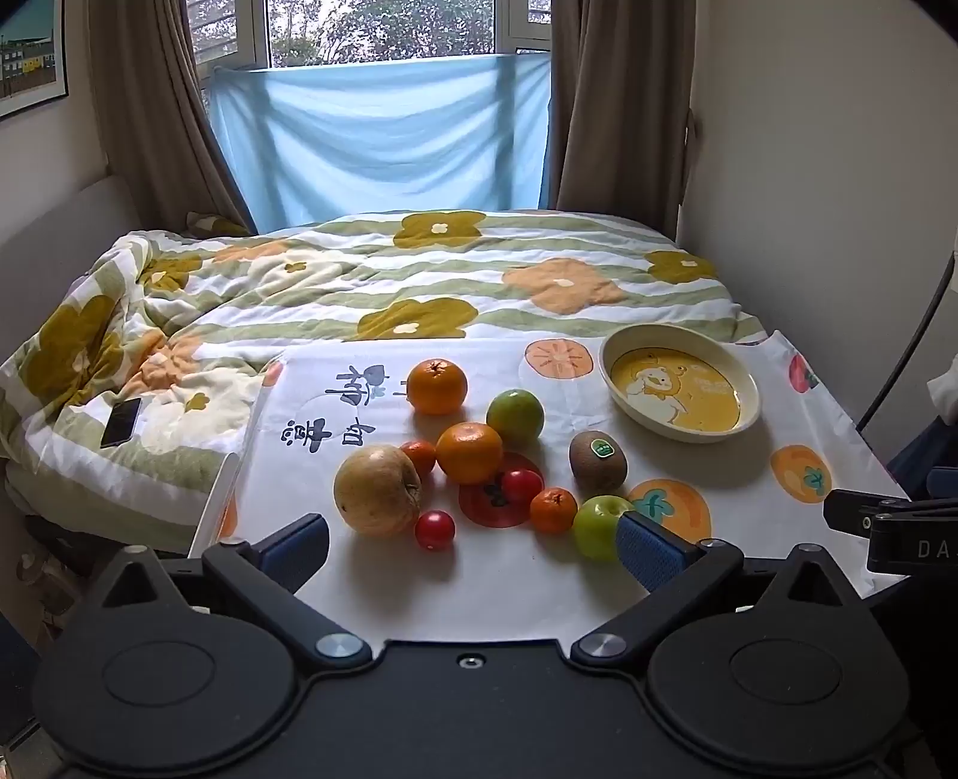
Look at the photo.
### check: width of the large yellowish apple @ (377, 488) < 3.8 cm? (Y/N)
N

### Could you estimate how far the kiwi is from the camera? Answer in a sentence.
The camera's distance to the kiwi comes out to 36.8 cm.

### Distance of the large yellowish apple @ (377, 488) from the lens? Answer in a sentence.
From the viewpoint of this photo, the large yellowish apple @ (377, 488) is 31.8 cm away.

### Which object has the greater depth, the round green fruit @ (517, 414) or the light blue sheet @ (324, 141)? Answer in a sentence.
Depth comparison of the round green fruit @ (517, 414) and the light blue sheet: the farther is the light blue sheet.

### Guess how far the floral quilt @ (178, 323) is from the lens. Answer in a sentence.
The floral quilt appears at a camera distance of 95.7 cm.

